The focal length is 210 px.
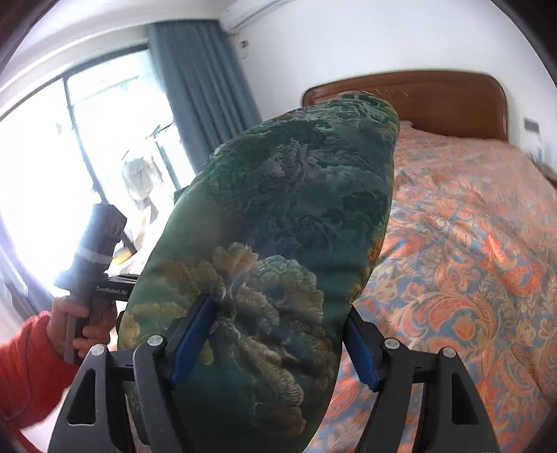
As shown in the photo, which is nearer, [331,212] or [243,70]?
[331,212]

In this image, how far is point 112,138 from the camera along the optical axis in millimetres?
1679

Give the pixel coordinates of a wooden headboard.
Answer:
(435, 97)

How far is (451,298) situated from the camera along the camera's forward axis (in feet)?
0.828

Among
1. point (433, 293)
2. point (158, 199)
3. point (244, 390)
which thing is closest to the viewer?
point (244, 390)

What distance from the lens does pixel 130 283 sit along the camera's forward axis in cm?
14.3

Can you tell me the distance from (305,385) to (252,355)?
0.092 ft

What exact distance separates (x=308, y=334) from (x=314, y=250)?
39mm

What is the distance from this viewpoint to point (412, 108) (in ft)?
3.695

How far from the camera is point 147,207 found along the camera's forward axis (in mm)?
2325

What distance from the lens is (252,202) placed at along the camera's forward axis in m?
0.116

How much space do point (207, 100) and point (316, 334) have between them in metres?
2.293

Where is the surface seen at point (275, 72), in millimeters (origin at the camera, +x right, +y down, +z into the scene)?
(16, -1748, 1732)

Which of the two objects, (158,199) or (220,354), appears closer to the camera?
(220,354)

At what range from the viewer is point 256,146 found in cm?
12.8

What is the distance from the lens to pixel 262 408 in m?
0.075

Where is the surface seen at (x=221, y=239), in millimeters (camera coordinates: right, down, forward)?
(-28, -1, 113)
